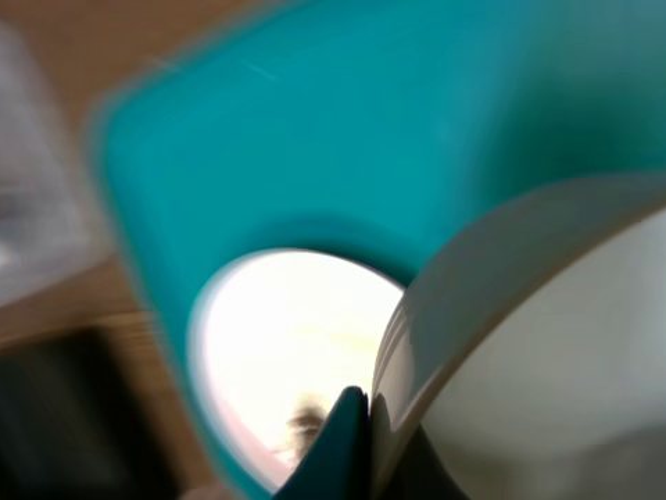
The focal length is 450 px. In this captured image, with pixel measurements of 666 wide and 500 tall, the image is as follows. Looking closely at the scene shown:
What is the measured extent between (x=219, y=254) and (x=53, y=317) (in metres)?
0.220

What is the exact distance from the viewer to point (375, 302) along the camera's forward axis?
0.801 ft

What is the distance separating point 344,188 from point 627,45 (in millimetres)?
148

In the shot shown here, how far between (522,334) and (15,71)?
0.390 metres

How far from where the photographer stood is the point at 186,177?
308 mm

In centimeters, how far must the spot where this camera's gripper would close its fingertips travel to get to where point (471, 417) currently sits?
5.5

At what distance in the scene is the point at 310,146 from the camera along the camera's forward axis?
0.844ft

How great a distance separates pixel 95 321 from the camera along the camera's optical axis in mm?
402

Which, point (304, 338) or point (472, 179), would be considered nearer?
point (472, 179)

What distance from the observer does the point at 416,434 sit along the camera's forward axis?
71mm

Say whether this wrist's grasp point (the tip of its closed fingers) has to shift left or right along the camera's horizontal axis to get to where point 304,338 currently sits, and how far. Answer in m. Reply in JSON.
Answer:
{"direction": "left", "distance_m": 0.025}

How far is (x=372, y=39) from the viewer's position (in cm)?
22.3

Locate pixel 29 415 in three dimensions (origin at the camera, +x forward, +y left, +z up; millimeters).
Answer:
(460, 293, -161)

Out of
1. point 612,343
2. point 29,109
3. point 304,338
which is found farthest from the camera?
point 29,109

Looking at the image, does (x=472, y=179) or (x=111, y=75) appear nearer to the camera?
(x=472, y=179)

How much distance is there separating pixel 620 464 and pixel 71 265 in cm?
39.7

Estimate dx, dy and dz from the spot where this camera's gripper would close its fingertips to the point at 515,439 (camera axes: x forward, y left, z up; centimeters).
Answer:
(4.2, -4.9, -2.5)

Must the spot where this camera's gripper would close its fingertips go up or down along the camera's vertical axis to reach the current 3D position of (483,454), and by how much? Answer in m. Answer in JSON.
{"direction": "down", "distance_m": 0.029}

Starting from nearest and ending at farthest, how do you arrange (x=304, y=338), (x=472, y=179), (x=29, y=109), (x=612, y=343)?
1. (x=612, y=343)
2. (x=472, y=179)
3. (x=304, y=338)
4. (x=29, y=109)

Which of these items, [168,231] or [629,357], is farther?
[168,231]

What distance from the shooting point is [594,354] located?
5.07 inches

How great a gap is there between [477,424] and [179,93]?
25.3 cm

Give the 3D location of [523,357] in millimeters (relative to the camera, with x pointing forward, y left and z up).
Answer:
(130, -57, -32)

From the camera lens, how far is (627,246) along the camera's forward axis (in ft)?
0.387

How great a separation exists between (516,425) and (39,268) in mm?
337

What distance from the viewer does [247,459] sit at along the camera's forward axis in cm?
33.2

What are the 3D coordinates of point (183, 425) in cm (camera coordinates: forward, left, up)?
(38.3, 12.2, -14.5)
